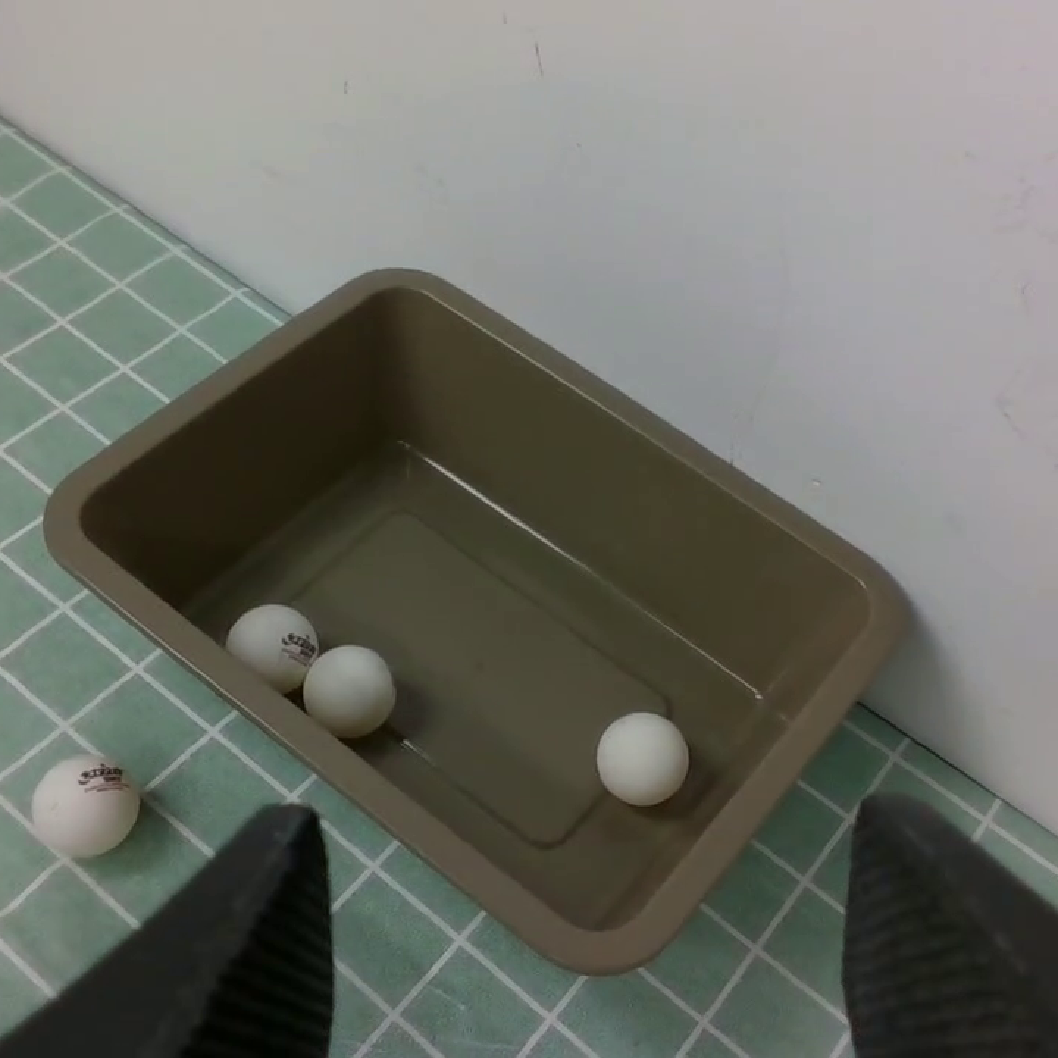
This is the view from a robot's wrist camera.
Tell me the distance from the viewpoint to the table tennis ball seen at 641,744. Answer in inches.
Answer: ~22.3 inches
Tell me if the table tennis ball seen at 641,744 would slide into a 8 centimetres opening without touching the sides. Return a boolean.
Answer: True
